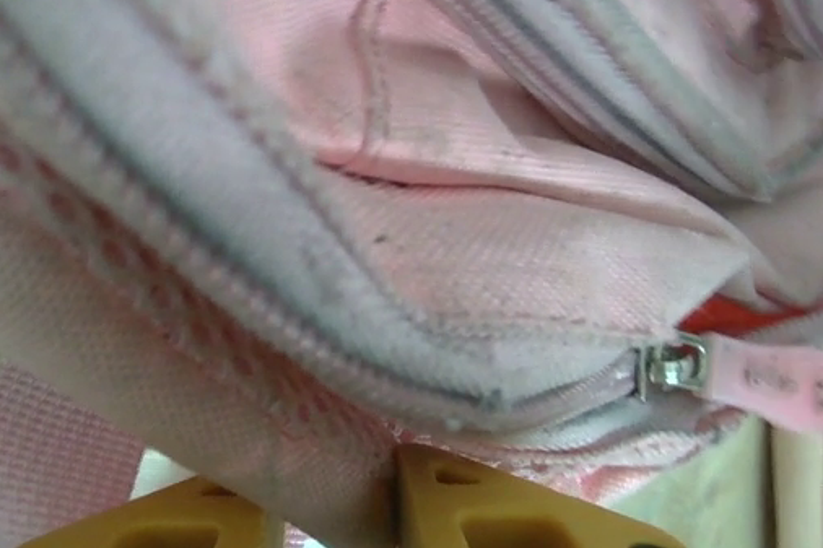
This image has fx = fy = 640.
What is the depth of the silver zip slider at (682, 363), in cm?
9.5
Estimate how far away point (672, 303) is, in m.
0.08
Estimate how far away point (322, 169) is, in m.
0.07
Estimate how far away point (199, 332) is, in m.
0.07
